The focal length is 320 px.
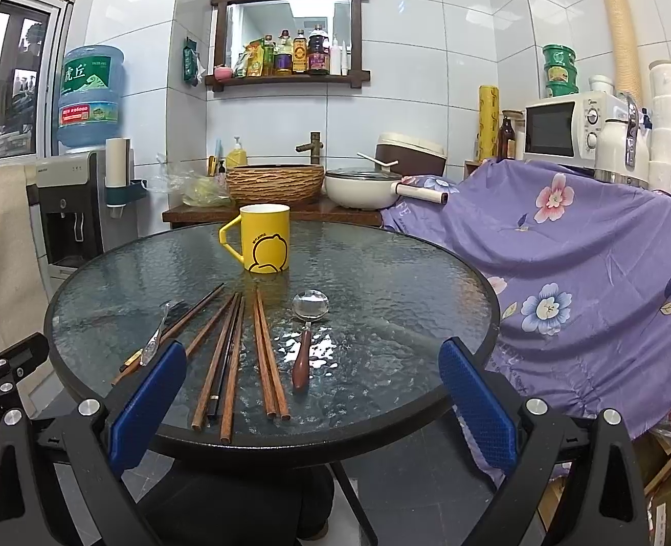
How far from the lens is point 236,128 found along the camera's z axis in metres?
1.349

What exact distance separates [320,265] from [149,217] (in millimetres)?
903

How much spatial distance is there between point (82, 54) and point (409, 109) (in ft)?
4.695

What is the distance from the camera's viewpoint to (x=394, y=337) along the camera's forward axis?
14.11 inches

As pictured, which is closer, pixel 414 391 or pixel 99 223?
pixel 414 391

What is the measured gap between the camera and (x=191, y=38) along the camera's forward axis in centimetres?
98.3

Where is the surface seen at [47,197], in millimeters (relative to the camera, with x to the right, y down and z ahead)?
(-1045, -250, 760)

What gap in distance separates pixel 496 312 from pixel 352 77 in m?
1.238

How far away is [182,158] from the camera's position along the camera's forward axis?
1144mm

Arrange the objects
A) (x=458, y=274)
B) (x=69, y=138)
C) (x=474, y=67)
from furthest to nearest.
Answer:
(x=474, y=67), (x=69, y=138), (x=458, y=274)

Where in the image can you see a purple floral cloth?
(594,276)

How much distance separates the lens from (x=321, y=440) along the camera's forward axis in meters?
0.215

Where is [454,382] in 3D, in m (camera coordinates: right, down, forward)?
(0.042, 0.039, 0.102)

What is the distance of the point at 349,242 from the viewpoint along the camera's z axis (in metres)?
0.724

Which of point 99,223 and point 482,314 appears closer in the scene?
point 482,314

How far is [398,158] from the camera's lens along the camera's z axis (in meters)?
1.185

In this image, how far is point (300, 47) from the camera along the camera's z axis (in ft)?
3.744

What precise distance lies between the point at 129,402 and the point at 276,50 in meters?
1.519
